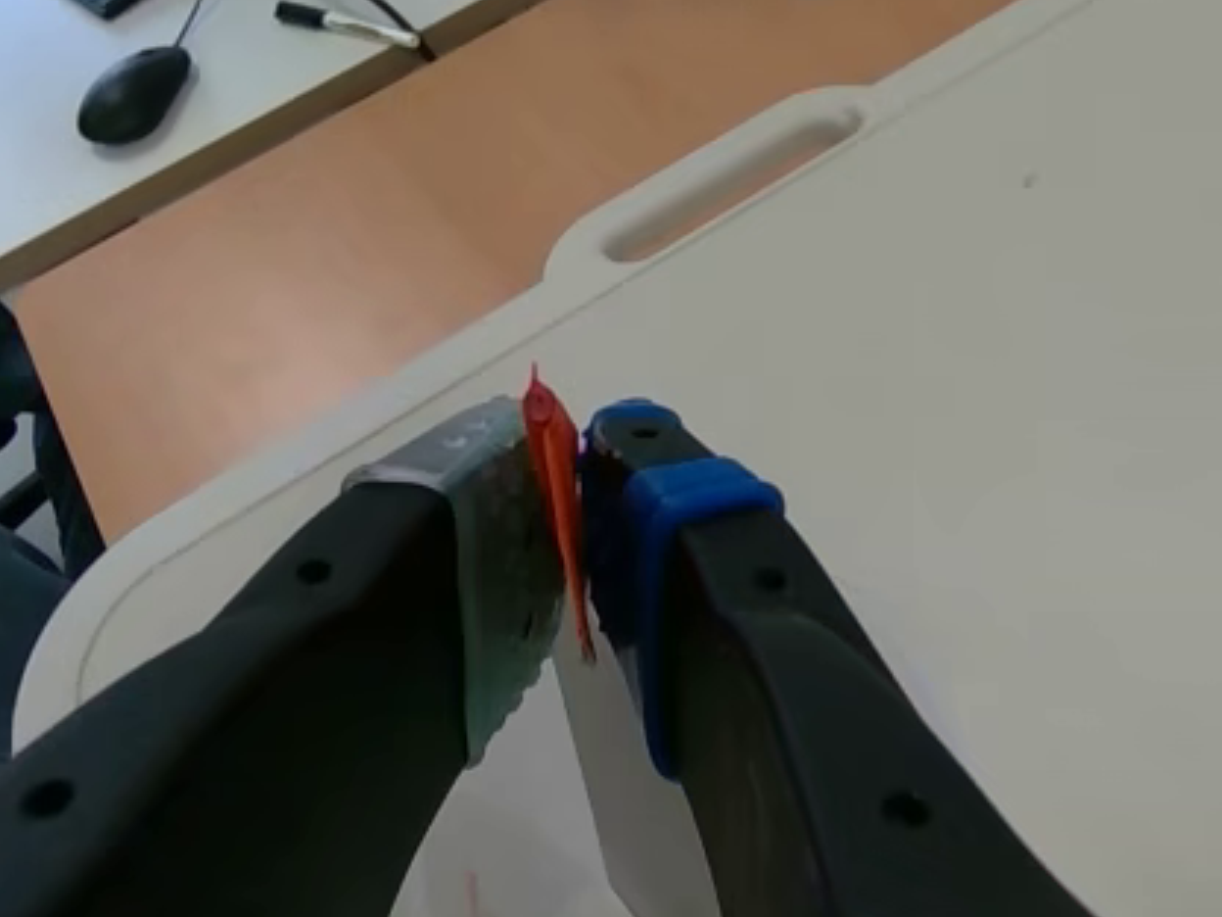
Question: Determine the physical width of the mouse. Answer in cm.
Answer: 5.4 centimetres

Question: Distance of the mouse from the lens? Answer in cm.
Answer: Looks like 79.6 centimetres.

